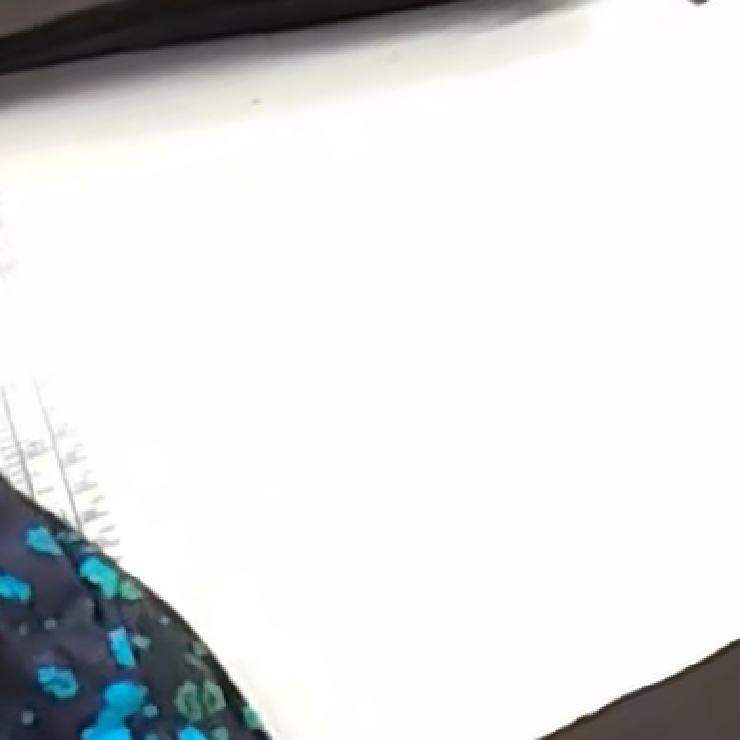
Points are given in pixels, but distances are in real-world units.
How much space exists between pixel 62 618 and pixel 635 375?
1.051ft

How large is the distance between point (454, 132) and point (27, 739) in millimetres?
294

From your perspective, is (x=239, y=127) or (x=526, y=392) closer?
(x=239, y=127)

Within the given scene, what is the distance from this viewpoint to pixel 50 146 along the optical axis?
48.1cm

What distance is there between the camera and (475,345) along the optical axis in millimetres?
539

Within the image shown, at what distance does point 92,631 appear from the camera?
26.7 cm

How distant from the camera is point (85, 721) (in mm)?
252

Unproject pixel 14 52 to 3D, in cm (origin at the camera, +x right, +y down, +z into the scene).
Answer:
(-11.7, -10.5, 46.7)

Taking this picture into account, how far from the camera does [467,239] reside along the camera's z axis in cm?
51.5

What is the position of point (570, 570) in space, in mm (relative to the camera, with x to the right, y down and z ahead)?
(84, 83, 568)

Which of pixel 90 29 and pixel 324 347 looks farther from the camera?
pixel 324 347

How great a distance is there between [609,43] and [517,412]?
156 millimetres

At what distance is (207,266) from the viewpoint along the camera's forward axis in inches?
20.30

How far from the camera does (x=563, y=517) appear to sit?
56.4 centimetres

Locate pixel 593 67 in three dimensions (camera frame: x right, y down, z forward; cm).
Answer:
(7.8, -10.5, 47.1)

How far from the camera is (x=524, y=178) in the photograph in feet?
1.637

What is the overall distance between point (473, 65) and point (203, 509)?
21.2 centimetres

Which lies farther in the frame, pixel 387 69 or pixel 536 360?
pixel 536 360

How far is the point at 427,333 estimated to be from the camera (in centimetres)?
53.6

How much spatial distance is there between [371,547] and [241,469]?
0.062 m

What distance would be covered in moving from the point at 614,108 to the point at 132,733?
305mm
